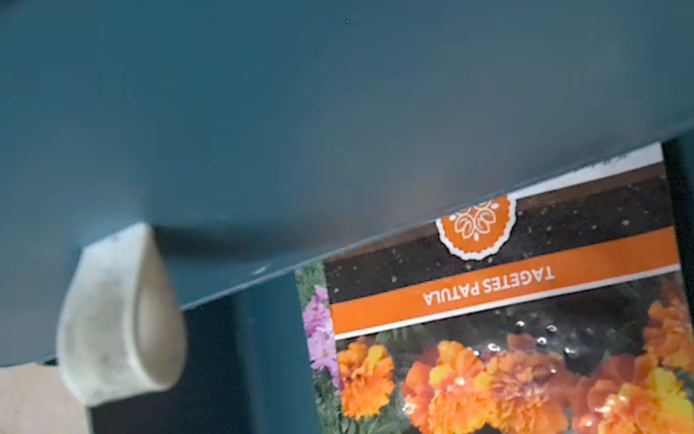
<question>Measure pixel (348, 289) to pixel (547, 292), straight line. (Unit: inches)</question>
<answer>2.6 in</answer>
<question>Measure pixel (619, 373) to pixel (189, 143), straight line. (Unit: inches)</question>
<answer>4.7 in</answer>
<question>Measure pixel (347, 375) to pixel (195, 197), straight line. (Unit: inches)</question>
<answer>4.5 in</answer>
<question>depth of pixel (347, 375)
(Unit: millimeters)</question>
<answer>194 mm</answer>
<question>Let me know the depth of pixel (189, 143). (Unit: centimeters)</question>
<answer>7.6 cm</answer>
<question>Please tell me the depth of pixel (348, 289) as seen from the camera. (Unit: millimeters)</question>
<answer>197 mm</answer>
